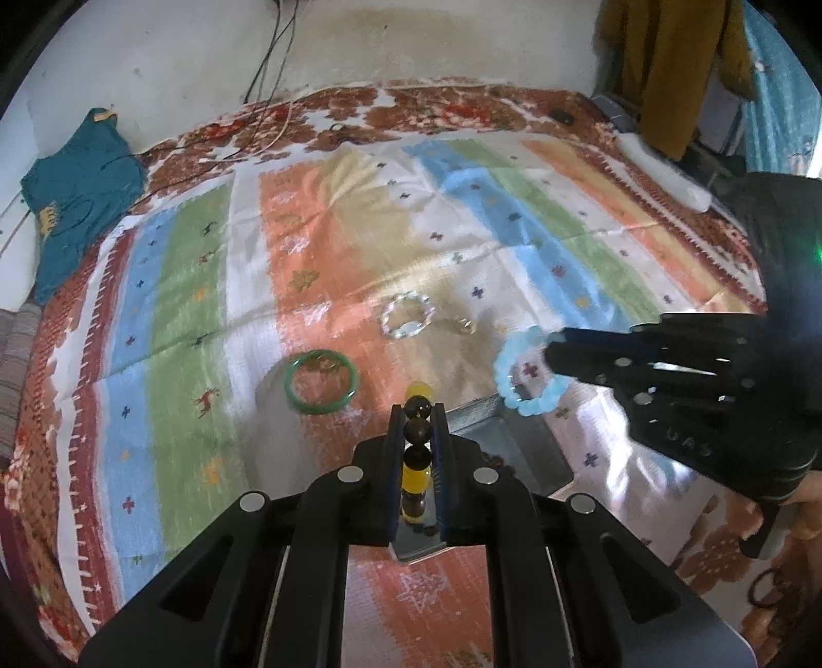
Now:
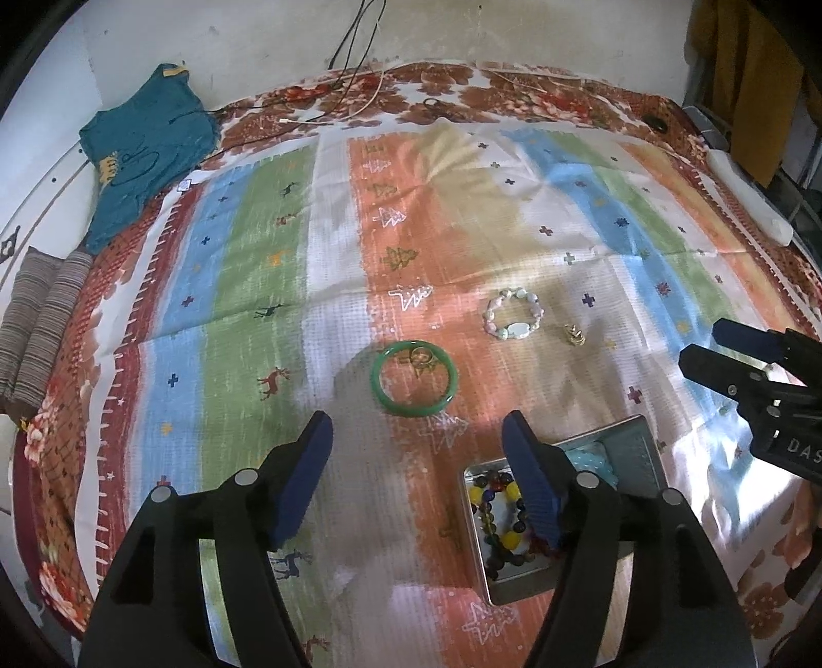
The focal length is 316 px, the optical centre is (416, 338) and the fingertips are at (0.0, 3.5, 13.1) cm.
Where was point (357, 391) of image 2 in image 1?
[275, 399]
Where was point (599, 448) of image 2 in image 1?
[498, 421]
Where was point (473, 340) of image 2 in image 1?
[370, 343]
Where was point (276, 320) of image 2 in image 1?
[203, 348]
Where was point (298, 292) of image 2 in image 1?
[220, 320]
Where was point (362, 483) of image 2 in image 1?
[285, 476]
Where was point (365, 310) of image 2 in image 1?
[275, 329]
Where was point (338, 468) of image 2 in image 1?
[264, 466]
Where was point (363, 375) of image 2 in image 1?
[279, 385]
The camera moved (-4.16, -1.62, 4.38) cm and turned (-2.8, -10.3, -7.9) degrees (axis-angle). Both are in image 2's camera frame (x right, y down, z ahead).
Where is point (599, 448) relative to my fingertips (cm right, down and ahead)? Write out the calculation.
In image 1: (498, 421)
Lens distortion: too large to triangulate
Depth by eye ≈ 21.7 cm
Right of the camera ≈ 15.0 cm
Down from the camera ≈ 9.0 cm
From the fingertips = (right, down, depth) − fingertips = (15.0, 9.0, 21.7) − (0.0, 3.5, 13.1) = (15.0, 5.5, 8.6) cm
Between the fingers? no
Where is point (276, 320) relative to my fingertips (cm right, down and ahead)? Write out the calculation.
In image 1: (203, 348)
Lens distortion: too large to triangulate
Depth by eye ≈ 29.1 cm
Right of the camera ≈ -13.9 cm
Down from the camera ≈ -1.8 cm
From the fingertips = (right, down, depth) − fingertips = (-13.9, -1.8, 29.1) − (0.0, 3.5, 13.1) = (-13.9, -5.3, 16.0) cm
Between the fingers? no
